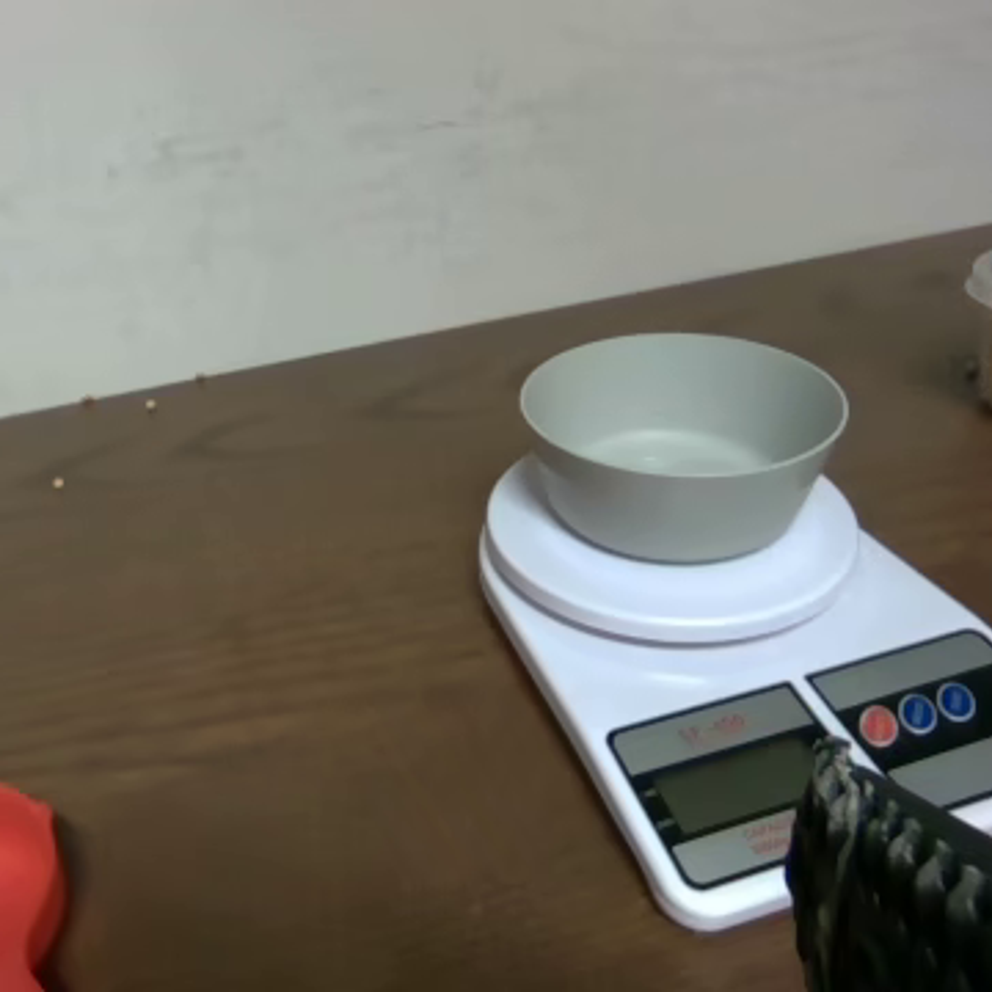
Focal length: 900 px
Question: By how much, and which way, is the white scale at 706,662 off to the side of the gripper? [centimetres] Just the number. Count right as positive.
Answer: 11.2

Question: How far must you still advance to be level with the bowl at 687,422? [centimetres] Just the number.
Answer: 29.8

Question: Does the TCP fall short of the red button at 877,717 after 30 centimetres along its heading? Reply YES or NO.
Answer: NO

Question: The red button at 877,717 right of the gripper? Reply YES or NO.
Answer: YES

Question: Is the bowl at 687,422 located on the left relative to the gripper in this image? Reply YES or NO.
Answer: NO

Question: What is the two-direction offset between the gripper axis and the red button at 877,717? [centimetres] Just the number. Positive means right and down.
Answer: [15.9, 11.6]

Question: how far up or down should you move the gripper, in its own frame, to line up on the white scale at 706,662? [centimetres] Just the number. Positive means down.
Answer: 11.4

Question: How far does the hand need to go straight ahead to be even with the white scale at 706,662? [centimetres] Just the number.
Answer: 18.0

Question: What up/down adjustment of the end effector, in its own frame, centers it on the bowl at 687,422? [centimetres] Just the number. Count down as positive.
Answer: 7.2

